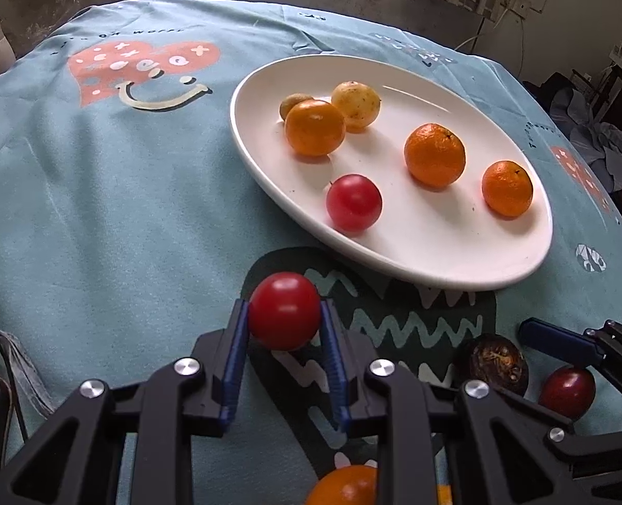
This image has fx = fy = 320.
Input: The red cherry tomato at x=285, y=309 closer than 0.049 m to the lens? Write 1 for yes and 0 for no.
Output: 0
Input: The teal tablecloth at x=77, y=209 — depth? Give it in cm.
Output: Around 13.8 cm.
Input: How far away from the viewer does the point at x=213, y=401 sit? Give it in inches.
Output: About 2.9 in from the camera.
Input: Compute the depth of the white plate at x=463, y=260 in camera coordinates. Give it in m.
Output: Its depth is about 0.181 m.
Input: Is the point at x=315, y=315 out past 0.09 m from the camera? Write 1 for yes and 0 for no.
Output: 1
